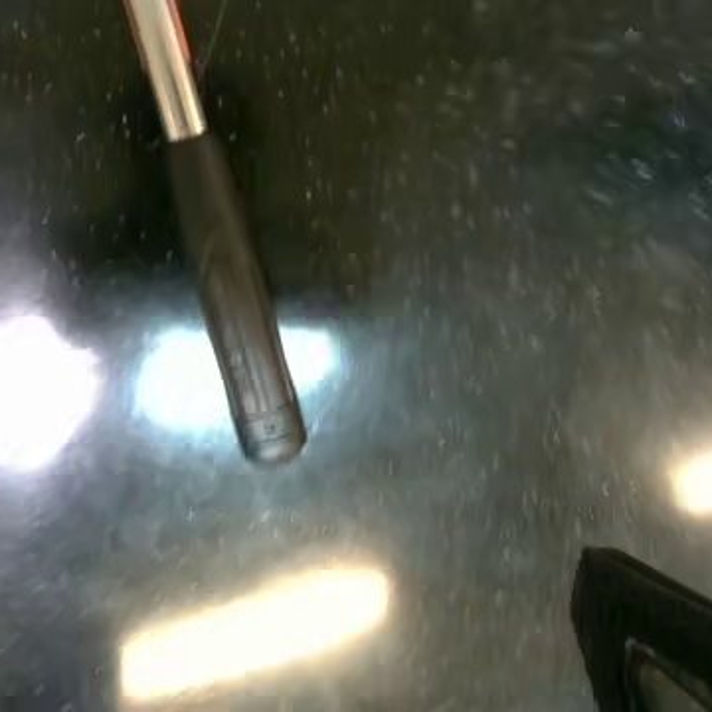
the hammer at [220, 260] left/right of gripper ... left
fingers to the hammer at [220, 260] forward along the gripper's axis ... 7.2 cm
